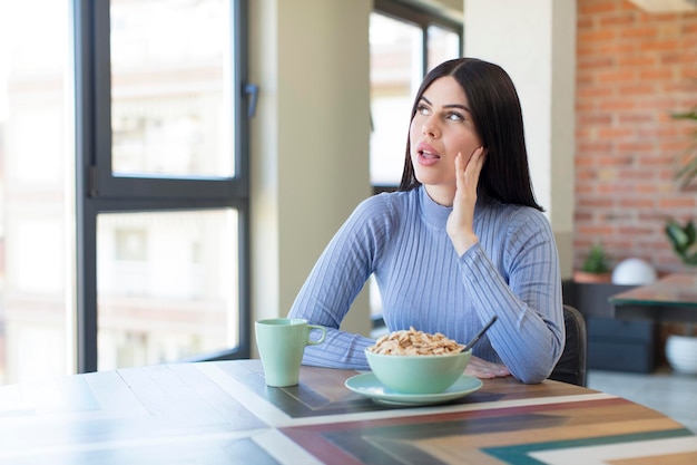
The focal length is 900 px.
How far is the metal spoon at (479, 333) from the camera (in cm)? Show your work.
Edges: (497, 316), (464, 352)
Physical size across the view: about 7.3 cm
Size in the image = sqrt((497 - 464)^2 + (352 - 316)^2) = 49 px
Depth = focal length * physical size / size in the image = 900 * 7.3 / 49 = 134.1 cm
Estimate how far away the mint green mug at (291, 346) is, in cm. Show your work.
Edges: (255, 336), (326, 336)
Physical size across the view: about 10.8 cm
Size in the image = 326 - 255 = 71 px
Depth = focal length * physical size / size in the image = 900 * 10.8 / 71 = 136.9 cm
